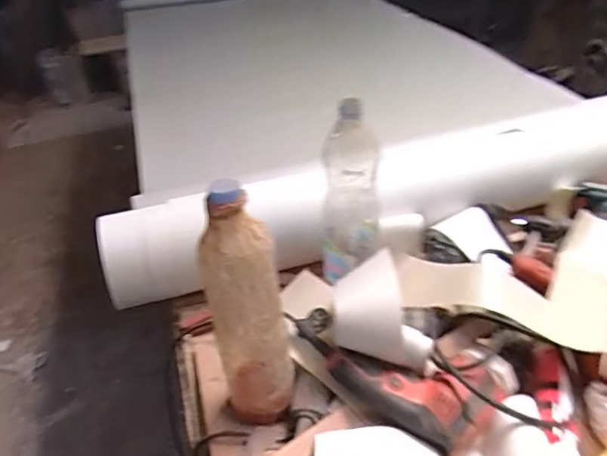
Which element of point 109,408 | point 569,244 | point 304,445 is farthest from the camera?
point 109,408

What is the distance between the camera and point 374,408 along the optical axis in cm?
64.9

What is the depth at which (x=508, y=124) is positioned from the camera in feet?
3.716

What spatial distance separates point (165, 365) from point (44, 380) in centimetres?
53.7

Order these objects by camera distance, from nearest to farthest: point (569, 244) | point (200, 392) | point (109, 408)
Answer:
point (200, 392), point (569, 244), point (109, 408)

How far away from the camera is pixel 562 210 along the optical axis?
42.12 inches

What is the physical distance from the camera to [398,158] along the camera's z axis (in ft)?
3.627

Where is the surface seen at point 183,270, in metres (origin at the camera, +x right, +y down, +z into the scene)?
(-0.203, 0.072, 0.911)

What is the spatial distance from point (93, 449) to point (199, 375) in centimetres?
128.7

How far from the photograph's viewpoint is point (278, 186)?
0.982 m

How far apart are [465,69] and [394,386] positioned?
4.805 ft

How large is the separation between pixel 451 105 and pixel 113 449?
1.610 metres

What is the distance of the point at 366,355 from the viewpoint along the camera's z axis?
2.199 ft

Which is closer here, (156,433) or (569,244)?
(569,244)

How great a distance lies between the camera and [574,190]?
1.036 metres

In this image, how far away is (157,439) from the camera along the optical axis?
174.2cm

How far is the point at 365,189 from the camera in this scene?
31.38 inches

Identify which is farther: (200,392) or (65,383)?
(65,383)

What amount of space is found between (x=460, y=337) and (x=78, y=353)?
1.859 metres

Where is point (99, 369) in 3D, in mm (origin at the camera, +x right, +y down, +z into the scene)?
(-789, 547, 2074)

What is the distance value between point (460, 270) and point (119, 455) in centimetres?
144.9

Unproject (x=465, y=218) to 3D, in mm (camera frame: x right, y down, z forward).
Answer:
(289, -17, 957)
